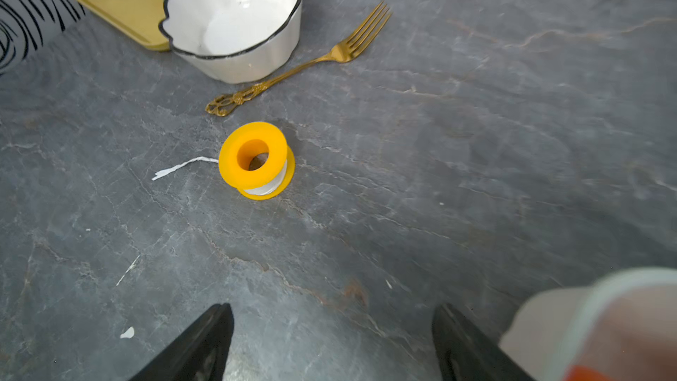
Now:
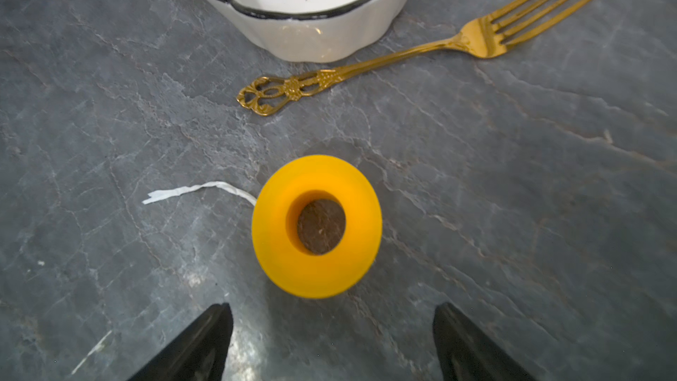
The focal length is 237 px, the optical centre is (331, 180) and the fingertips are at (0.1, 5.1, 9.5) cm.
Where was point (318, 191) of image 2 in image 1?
[253, 141]
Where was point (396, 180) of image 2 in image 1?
[303, 134]
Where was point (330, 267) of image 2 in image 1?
[264, 172]
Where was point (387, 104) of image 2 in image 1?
[295, 96]
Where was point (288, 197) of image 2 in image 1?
[236, 146]
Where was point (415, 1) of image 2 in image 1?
[305, 39]
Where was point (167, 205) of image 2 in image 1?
[168, 178]
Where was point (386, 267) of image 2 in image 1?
[301, 180]
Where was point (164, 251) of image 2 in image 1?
[168, 203]
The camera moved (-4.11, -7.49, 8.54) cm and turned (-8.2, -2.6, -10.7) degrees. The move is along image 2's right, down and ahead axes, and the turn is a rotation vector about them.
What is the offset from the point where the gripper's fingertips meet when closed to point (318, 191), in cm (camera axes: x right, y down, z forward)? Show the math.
In image 1: (253, 141)
Lens distortion: small
Without the rotation = (253, 141) rotated by (8.2, 2.6, 10.7) degrees = (274, 93)
Shift in y = 93 - 191 = -98 px
Pixels from centre = 93 - 180 = -87 px
Depth = (focal length * move down - pixels from centre * move ahead) / shift = (237 * (-7.49) - (-87) * 8.54) / (-98) = (-1775.13 - (-742.98)) / (-98) = -1032.15 / (-98) = 10.5 cm
Right of the camera = (x - centre x) * depth / focal length = (318 - 331) * 10.5 / 237 = -0.6 cm
Down from the camera = (y - centre y) * depth / focal length = (191 - 180) * 10.5 / 237 = 0.5 cm
From the fingertips = (right, down, depth) - fingertips = (-0.6, 0.5, 10.5) - (0.1, 5.1, 9.5) = (-0.7, -4.6, 1.0) cm
If I closed now, would that point be between the fingertips? no
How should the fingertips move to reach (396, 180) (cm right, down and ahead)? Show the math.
In image 1: (303, 134)
Lens distortion: small
Without the rotation = (303, 134) rotated by (8.2, 2.6, 10.7) degrees = (325, 94)
Shift in y = 94 - 180 = -86 px
Pixels from centre = 94 - 180 = -86 px
Depth = (focal length * move down - pixels from centre * move ahead) / shift = (237 * (-7.49) - (-86) * 8.54) / (-86) = (-1775.13 - (-734.44)) / (-86) = -1040.69 / (-86) = 12.1 cm
Right of the camera = (x - centre x) * depth / focal length = (396 - 331) * 12.1 / 237 = 3.3 cm
Down from the camera = (y - centre y) * depth / focal length = (180 - 180) * 12.1 / 237 = 0.0 cm
From the fingertips = (right, down, depth) - fingertips = (3.3, 0.0, 12.1) - (0.1, 5.1, 9.5) = (3.2, -5.1, 2.6) cm
If I closed now, would that point be between the fingertips? no
